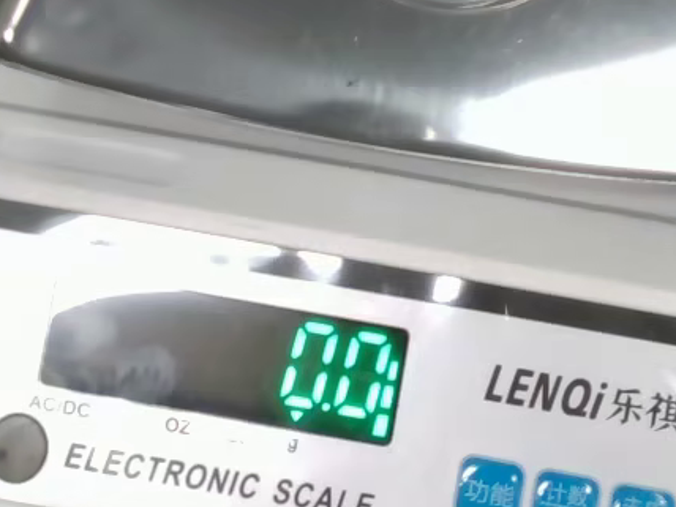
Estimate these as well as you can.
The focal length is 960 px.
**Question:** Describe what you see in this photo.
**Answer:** This is a tilted close-up of a white LENQi electronic scale with a shiny metal pan at the top. Its dark display shows glowing green digits, and the tops of some blue buttons can be seen at the lower right. Bright light reflects off the pan and the casing.

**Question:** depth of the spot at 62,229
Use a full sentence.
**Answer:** The spot at 62,229 sits 215 millimeters from the camera.

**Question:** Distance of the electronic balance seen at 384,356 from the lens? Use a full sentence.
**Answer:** Measured from the camera, the electronic balance seen at 384,356 is 209 millimeters away.

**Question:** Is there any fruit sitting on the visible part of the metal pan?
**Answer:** No, there is no fruit on the visible part of the pan.

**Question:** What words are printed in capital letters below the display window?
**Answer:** The words "ELECTRONIC SCALE" are printed below the display window.

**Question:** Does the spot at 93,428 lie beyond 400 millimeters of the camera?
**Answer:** No.

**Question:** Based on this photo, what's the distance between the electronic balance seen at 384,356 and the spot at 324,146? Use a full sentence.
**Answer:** Measured in 3D, the distance from the electronic balance seen at 384,356 to the spot at 324,146 is 49 millimeters.

